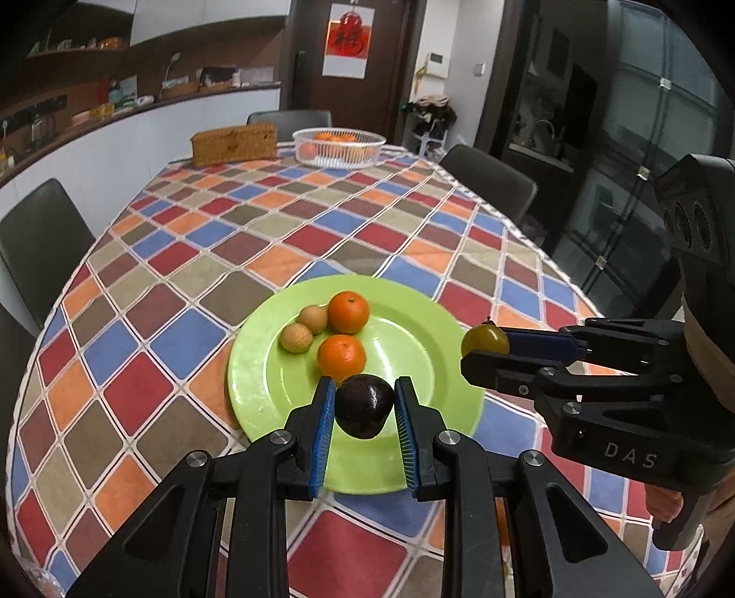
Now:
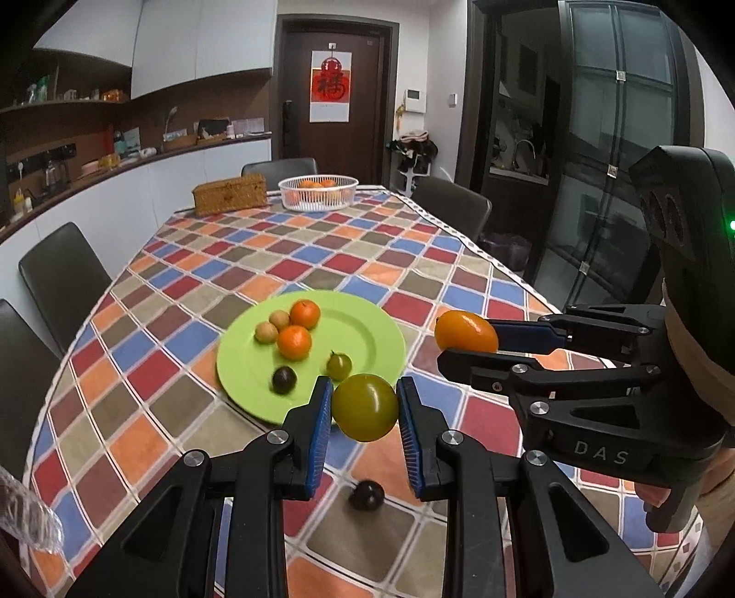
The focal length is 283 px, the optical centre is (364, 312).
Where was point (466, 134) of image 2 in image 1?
[490, 106]
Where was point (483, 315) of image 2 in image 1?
[541, 320]
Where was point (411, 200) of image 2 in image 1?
[441, 168]
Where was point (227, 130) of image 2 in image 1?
[232, 78]
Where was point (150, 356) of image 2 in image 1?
[132, 361]
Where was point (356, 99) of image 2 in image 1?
[374, 57]
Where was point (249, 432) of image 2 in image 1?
hidden
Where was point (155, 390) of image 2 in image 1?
[142, 418]
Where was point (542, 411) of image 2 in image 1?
on the gripper
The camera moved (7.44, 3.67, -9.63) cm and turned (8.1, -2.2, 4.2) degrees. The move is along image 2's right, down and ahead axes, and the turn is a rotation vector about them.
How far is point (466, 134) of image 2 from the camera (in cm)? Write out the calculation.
In image 1: (490, 106)
Lens distortion: too large to triangulate
Estimated depth ≈ 158.4 cm
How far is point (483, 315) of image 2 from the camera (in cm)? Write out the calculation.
In image 1: (541, 320)
Lens distortion: too large to triangulate
Estimated depth ≈ 42.1 cm
